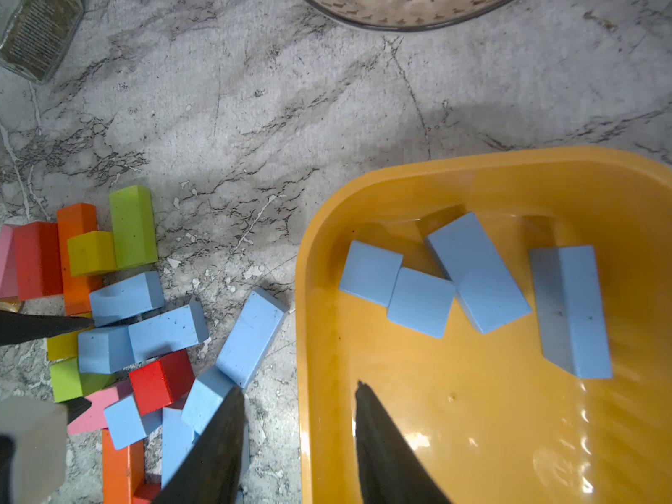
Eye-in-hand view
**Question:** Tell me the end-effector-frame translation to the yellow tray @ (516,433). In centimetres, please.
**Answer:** 12.7 cm right, 7.9 cm down, 4.1 cm forward

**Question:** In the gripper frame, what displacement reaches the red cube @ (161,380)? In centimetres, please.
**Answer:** 10.2 cm left, 8.4 cm down, 7.7 cm forward

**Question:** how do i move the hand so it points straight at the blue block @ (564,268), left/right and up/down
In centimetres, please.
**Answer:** 13.2 cm right, 1.4 cm up

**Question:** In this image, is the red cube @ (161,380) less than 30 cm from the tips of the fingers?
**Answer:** yes

